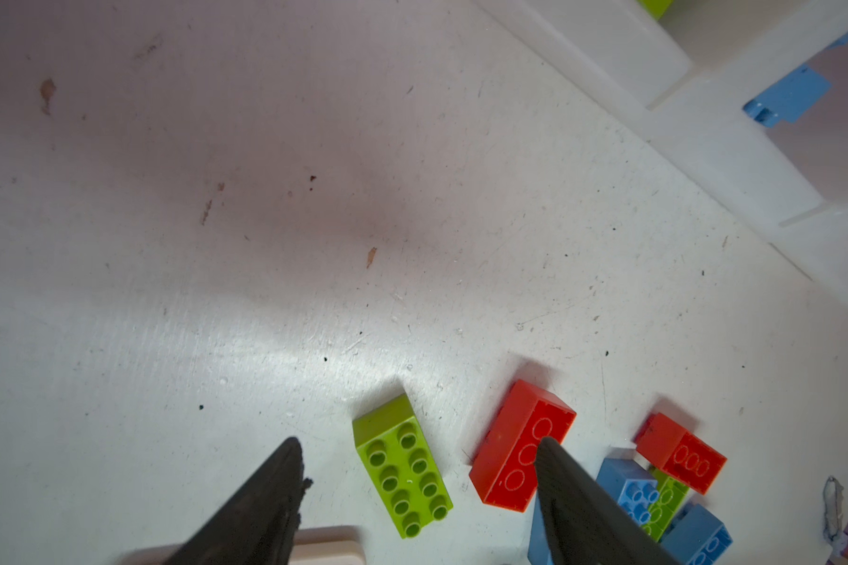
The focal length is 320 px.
* **left/right shift for the lime green lego located at x=392, y=448:** 1 cm to the left.
* **the lime green lego located at x=392, y=448 depth from viewpoint:** 16 cm.
* **the blue brick located at x=631, y=486 relative offset (hand frame):** 15 cm to the right, 13 cm down, 7 cm forward.
* **the small red studded plastic brick located at x=669, y=446 sideways correction:** 17 cm to the right.
